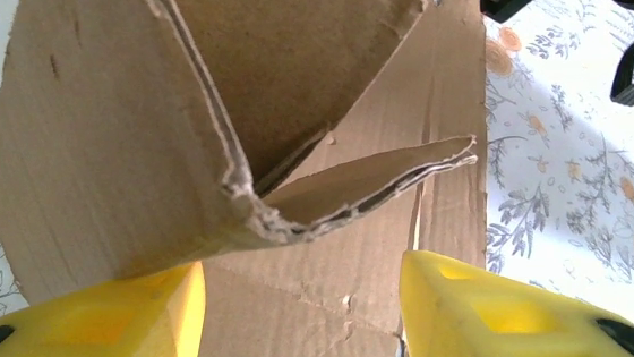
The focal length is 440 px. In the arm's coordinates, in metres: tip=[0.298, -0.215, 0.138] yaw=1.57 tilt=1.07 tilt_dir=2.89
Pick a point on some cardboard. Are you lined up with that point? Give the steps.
Cardboard: pixel (299, 314)
Spot straight below the gripper: (187, 334)
Error right in the picture ~ 0.052 m
Error up in the picture ~ 0.011 m
Picture right, in the arm's axes = (cos(yaw), sin(yaw)) = (cos(1.57), sin(1.57)) = (0.001, 1.000)
Picture up, in the arm's axes = (-sin(yaw), cos(yaw)) = (-1.000, 0.001)
Move = error right * picture right + error up * picture up = 0.052 * (0.001, 1.000) + 0.011 * (-1.000, 0.001) = (-0.011, 0.052) m
Target = tip + move = (0.298, -0.215) + (-0.011, 0.052) = (0.287, -0.163) m
Length of the move = sqrt((-0.011)**2 + 0.052**2) = 0.053 m
Lined up (within 0.02 m)? 0.053 >= 0.02, so no
